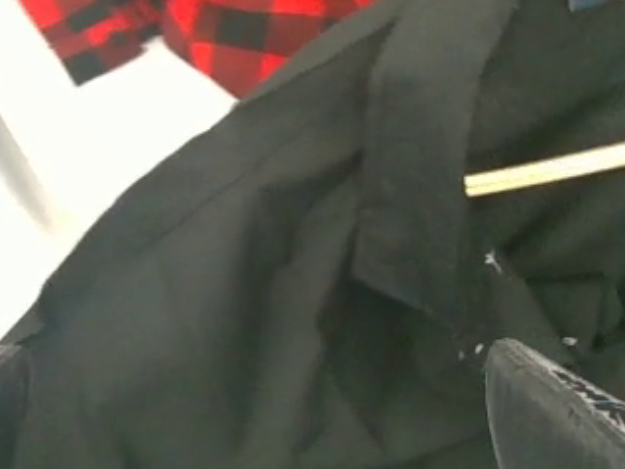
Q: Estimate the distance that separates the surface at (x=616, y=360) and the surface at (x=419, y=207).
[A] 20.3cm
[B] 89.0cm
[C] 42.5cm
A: A
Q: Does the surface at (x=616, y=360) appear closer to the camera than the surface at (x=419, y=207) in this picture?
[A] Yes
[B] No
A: B
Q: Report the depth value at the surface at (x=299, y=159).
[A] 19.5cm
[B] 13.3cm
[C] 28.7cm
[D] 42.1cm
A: C
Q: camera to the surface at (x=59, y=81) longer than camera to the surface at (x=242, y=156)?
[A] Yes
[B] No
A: A
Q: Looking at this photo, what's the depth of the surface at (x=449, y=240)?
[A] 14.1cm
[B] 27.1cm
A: B
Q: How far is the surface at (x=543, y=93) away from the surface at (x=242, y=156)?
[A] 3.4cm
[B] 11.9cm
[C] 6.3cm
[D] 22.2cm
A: B
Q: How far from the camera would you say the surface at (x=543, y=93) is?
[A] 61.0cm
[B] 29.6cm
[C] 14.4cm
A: B
